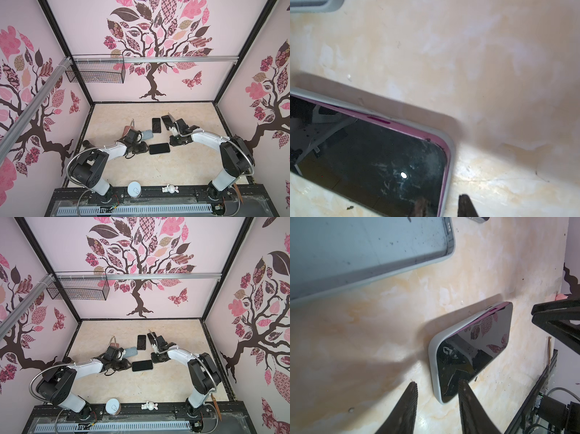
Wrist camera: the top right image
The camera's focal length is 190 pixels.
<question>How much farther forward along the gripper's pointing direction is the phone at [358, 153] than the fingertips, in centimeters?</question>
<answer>Approximately 4.9 cm</answer>
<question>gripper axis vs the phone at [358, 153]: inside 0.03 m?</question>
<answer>No</answer>
